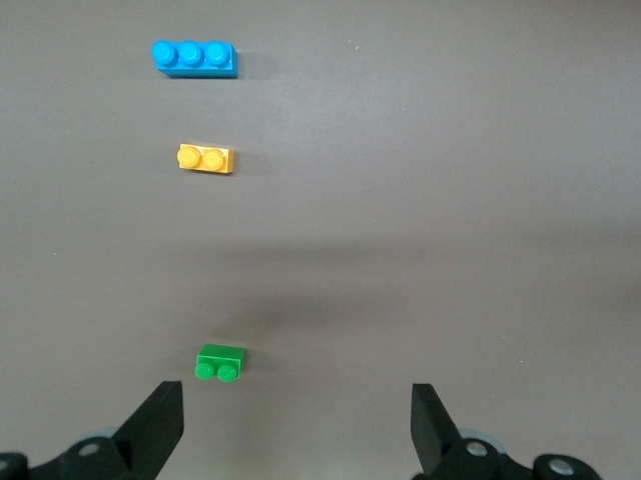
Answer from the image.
In the wrist camera image, pointing straight at the blue brick seen at (187, 59) requires the gripper to move up.
In the wrist camera image, pointing straight at the yellow block requires the gripper to move up.
The gap from the gripper tips to the small green two-stud plastic brick seen at (216, 360) is around 16.9 in.
Looking down the gripper's axis, the fingertips are behind the yellow block by 13.3 in.
The left-right offset of the yellow block with respect to the end effector is 6.0 in left.
